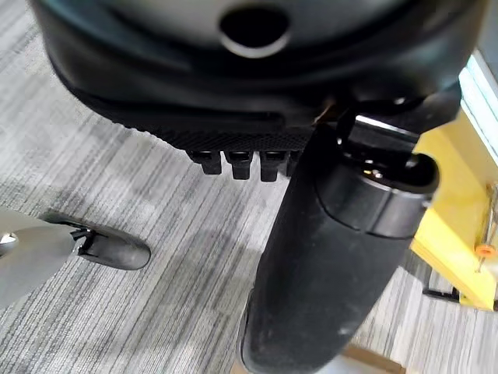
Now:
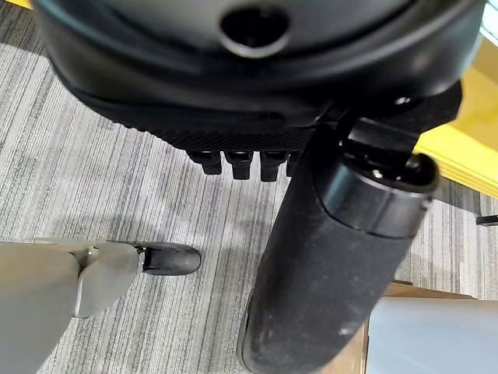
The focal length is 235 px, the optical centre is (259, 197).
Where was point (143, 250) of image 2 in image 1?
[85, 233]
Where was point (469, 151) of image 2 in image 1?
[438, 229]
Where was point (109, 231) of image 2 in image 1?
[55, 198]
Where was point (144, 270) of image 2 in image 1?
[80, 254]
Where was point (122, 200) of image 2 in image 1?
[82, 170]
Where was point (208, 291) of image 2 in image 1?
[146, 293]
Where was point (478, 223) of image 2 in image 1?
[423, 292]
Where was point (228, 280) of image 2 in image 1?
[172, 287]
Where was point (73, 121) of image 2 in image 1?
hidden
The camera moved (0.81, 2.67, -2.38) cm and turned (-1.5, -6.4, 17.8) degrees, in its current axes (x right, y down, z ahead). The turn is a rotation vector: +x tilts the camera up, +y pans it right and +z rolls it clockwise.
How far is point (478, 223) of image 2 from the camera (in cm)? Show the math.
In image 1: (423, 292)
Lens distortion: small
Without the rotation = (423, 292) rotated by (1.5, 6.4, -17.8) degrees = (487, 230)
Disparity in x = 487 - 478 = 9 px, too small to triangulate
Estimated depth: about 89.3 cm
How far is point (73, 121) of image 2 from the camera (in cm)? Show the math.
In image 1: hidden, so can't triangulate
Estimated depth: about 49.7 cm
